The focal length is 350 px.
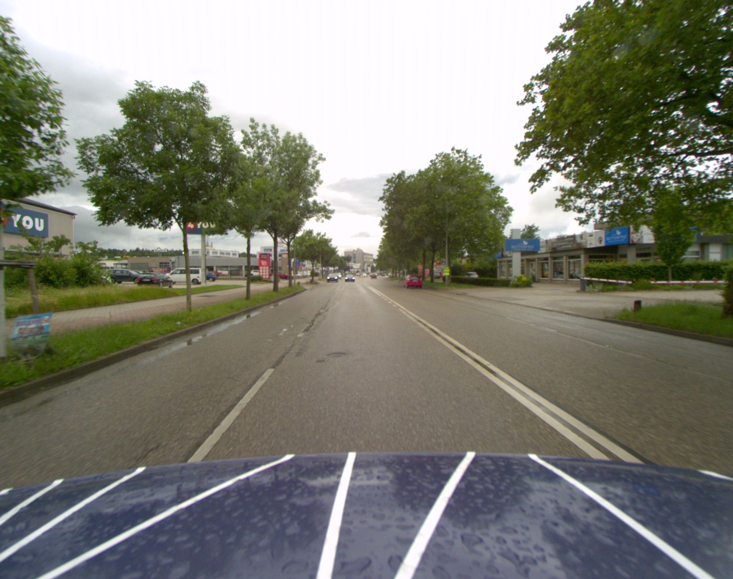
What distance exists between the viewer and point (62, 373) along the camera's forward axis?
5655 mm

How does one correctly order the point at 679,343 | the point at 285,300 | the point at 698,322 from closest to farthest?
the point at 679,343
the point at 698,322
the point at 285,300

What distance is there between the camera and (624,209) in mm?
13755

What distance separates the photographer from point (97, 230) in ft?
33.2

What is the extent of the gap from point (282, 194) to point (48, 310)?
34.9 ft

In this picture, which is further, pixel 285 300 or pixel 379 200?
pixel 379 200

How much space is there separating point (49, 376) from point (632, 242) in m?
36.6

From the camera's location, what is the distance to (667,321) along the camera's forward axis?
10665 mm

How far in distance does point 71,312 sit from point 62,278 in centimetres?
676

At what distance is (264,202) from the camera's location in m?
16.7

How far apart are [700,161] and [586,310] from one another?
6.59 metres

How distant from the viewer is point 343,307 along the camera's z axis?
17.1 metres

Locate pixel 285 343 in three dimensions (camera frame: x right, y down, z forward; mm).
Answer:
(-2023, 1335, 8688)

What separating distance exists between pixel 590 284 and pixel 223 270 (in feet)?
191

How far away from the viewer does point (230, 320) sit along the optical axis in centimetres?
1323

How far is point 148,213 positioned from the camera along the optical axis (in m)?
11.8

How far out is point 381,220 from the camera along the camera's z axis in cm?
4048

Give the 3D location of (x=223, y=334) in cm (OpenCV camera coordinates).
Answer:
(-421, 131, 1016)

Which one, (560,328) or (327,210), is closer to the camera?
(560,328)

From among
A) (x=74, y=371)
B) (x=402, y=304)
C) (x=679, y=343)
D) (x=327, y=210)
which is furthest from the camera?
(x=327, y=210)

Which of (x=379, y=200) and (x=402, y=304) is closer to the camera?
(x=402, y=304)

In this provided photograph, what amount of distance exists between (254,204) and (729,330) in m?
17.4

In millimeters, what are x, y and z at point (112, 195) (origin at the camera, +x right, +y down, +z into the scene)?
(-7075, -2605, 9400)
